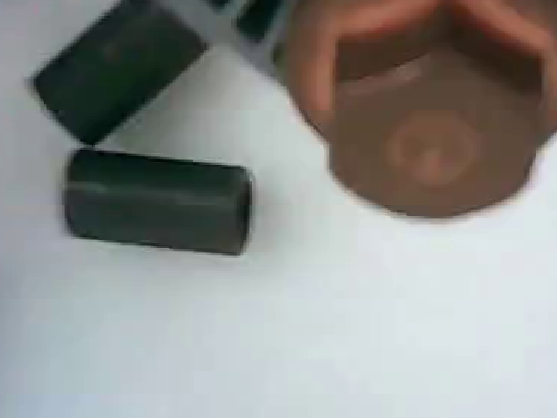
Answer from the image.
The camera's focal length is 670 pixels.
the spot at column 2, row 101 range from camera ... 0.336 metres
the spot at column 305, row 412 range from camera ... 0.314 metres
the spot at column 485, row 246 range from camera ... 0.303 metres
